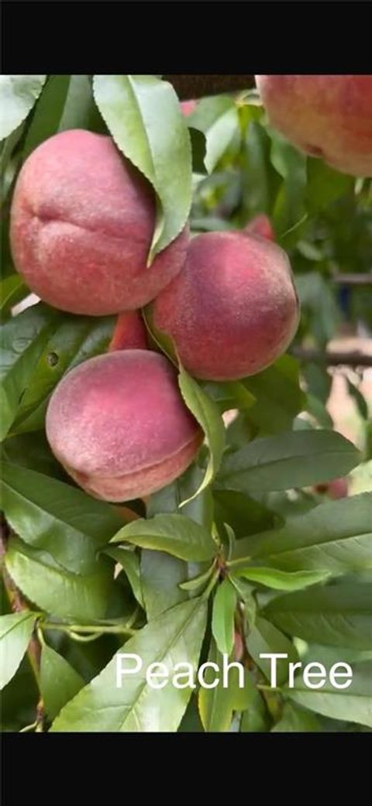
(1) gripper aperture needed for the peach at column 88, row 228? (Unit: centimeters)
Solution: Around 7.1 cm.
(2) Please report the distance between the lens and the green leaf at column 151, row 143. (Unit: centimeters)
Solution: Around 52.4 cm.
